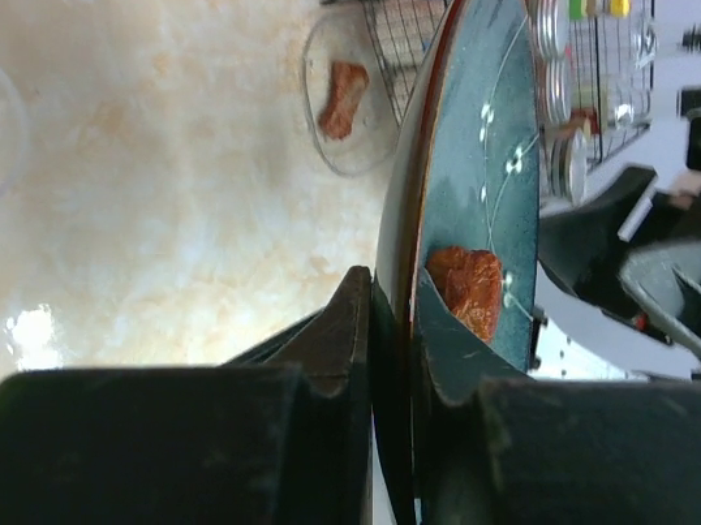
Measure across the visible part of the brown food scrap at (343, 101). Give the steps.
Physical span ≈ 7.0 cm
Endpoints: (335, 138), (352, 64)
Span in the image = √((352 − 335)² + (138 − 64)²) = 76 px
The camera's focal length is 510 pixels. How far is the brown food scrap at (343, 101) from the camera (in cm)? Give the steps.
Distance from the camera = focal length × physical span / span in the image = 510 × 7.0 / 76 = 47.0 cm
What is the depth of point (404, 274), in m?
0.103
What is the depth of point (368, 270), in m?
0.141
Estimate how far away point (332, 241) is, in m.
0.467
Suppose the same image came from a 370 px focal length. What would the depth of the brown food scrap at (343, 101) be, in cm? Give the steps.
Distance from the camera = focal length × physical span / span in the image = 370 × 7.0 / 76 = 34.1 cm
